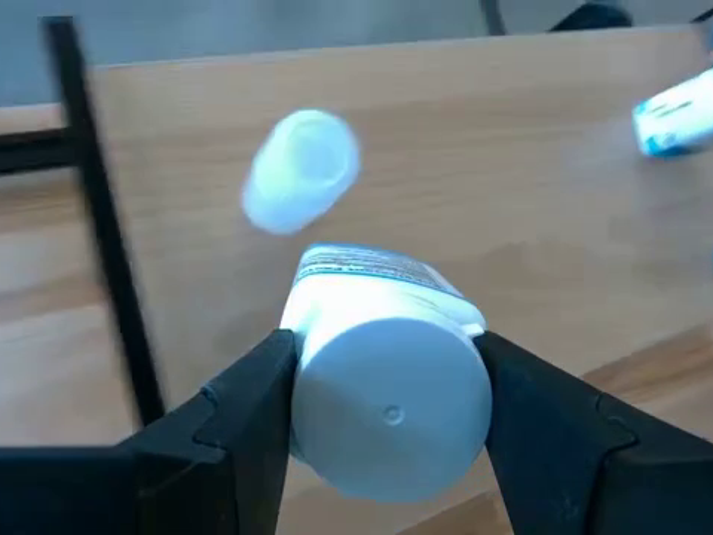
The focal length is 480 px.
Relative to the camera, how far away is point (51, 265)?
0.315 metres

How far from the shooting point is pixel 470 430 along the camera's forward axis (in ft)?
0.302

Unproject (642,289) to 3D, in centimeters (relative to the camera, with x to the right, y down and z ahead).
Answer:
(17.2, 1.3, 28.9)

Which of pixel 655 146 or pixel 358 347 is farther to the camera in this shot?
pixel 655 146

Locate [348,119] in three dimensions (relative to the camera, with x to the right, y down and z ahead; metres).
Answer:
(-0.004, -0.073, 0.237)

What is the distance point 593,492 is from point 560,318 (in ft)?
0.710

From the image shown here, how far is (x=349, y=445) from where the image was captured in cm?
9.0

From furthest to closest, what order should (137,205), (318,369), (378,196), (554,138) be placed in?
(554,138) > (378,196) > (137,205) > (318,369)

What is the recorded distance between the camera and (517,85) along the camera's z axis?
0.905 feet

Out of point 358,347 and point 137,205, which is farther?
point 137,205

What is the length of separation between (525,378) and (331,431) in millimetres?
36

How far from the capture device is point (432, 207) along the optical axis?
247mm

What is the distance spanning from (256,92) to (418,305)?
0.547 ft

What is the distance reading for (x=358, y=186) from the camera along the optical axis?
0.768ft

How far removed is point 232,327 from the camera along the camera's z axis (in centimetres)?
20.6

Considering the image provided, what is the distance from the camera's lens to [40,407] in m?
0.302

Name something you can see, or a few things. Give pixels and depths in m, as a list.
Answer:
- white-capped bottle (385,370): 0.089 m

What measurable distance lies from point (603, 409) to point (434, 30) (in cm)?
159.3
